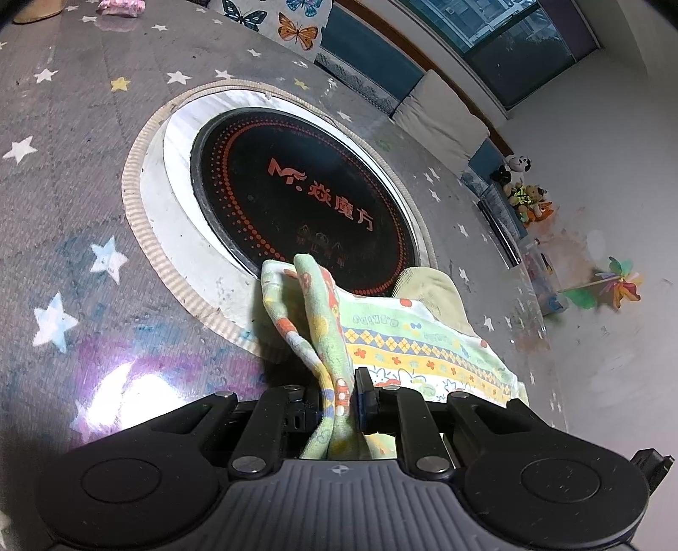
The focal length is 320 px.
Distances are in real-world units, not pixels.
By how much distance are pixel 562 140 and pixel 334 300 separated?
2.610m

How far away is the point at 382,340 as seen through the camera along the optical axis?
0.189 metres

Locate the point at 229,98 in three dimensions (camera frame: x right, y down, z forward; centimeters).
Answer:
(-10.6, -18.8, 23.9)

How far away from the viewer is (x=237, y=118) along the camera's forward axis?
23.4 centimetres

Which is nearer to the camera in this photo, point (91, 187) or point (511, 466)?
point (511, 466)

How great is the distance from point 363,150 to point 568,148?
2.313 m

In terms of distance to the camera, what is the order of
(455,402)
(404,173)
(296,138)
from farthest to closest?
(404,173) > (296,138) > (455,402)

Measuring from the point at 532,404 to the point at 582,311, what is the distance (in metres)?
1.485

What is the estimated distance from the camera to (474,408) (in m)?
0.086

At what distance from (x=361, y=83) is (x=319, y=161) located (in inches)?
64.14

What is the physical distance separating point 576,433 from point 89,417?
72.06 inches

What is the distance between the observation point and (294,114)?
0.300m

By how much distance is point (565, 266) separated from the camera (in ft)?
5.102

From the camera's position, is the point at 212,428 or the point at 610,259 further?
the point at 610,259

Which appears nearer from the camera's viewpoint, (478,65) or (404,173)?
(404,173)

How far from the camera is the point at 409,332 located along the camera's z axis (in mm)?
204

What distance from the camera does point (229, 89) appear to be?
9.63 inches

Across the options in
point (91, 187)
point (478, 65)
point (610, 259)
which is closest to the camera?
point (91, 187)

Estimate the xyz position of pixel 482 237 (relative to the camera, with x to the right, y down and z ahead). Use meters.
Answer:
(0.254, -0.110, 0.526)

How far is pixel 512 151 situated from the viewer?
82.79 inches

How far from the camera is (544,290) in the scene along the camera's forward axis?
1.400 meters

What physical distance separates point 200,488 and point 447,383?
184 mm

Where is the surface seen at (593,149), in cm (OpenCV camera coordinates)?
(178.0, -105.2, 149.4)
